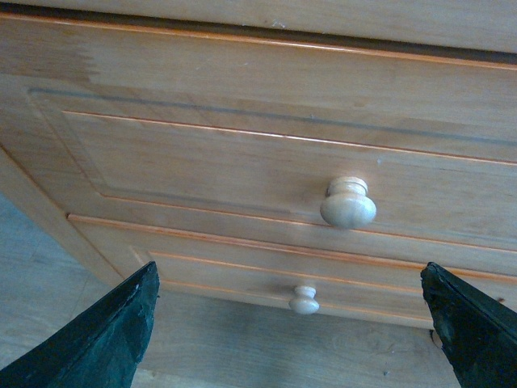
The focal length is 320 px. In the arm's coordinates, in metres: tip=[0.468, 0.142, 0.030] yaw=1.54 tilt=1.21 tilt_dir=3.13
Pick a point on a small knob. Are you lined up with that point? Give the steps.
Small knob: at (304, 300)
Where the gripper would land if it went straight down: below the image
Error right in the image ~ 0.027 m
Error up in the image ~ 0.059 m
Image right, in the arm's axes = (cos(yaw), sin(yaw)) = (cos(1.54), sin(1.54)) = (0.031, 1.000)
Image up, in the arm's axes = (-sin(yaw), cos(yaw)) = (-1.000, 0.031)
Move = error right * image right + error up * image up = 0.027 * (0.031, 1.000) + 0.059 * (-1.000, 0.031) = (-0.058, 0.029) m
Target = tip + move = (0.468, 0.142) + (-0.058, 0.029) = (0.410, 0.171) m
Distance to move = sqrt((-0.058)**2 + 0.029**2) = 0.065 m
Lined up (within 0.02 m)? 0.065 >= 0.02, so no
